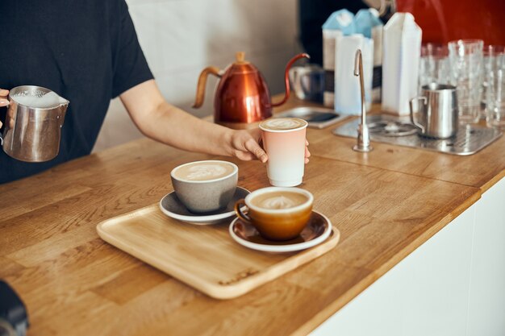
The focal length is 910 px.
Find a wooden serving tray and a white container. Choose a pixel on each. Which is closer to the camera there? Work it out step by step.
Wooden serving tray: at (201, 253), depth: about 138.6 cm
White container: at (400, 62), depth: about 204.7 cm
Comparison: 138.6 < 204.7
Answer: wooden serving tray
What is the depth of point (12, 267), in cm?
139.2
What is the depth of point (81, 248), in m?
1.433
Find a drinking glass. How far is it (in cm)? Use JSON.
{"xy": [467, 76], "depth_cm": 199.7}
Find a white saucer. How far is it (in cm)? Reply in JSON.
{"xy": [288, 246], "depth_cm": 134.2}
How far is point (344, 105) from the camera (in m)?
2.096
